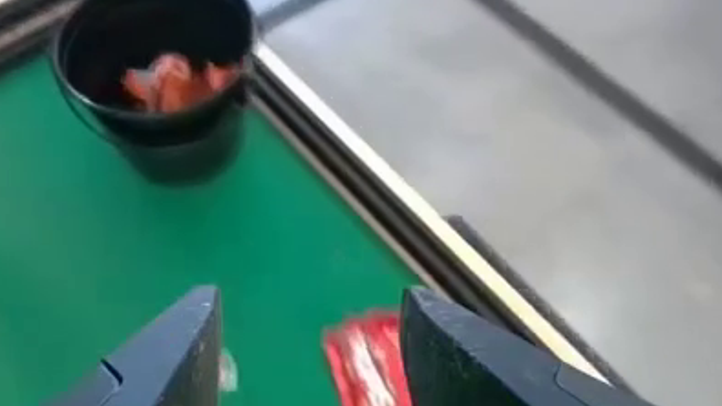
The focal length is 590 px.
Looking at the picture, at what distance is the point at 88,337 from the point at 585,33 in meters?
1.690

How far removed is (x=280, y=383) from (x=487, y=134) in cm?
125.1

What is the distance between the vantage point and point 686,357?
1319mm

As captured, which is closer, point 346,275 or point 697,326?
point 346,275

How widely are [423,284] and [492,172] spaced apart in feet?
3.585

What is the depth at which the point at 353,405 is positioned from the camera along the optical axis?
0.407 metres

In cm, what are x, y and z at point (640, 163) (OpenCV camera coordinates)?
(66.9, -9.4, 156.1)

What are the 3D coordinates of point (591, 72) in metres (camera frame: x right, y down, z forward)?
(0.605, -0.348, 1.706)

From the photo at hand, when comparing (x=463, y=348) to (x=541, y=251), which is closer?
(x=463, y=348)

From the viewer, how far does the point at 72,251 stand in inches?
17.46

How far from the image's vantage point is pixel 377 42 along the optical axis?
1.701 meters

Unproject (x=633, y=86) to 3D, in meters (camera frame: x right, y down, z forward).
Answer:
(0.704, -0.303, 1.689)

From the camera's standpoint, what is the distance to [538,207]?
4.826 ft

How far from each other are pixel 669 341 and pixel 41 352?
1.286m

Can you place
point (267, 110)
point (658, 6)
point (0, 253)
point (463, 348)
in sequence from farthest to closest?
point (658, 6)
point (267, 110)
point (0, 253)
point (463, 348)

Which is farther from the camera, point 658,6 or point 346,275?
point 658,6

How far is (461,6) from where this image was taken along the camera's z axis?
1801mm

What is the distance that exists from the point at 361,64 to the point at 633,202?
2.473 feet

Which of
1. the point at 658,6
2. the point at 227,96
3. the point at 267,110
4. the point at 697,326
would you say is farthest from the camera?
the point at 658,6

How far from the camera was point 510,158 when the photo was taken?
1.539 m

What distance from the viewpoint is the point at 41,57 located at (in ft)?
1.779

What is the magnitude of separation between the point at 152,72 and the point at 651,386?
47.14 inches

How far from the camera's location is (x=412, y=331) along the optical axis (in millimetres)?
101
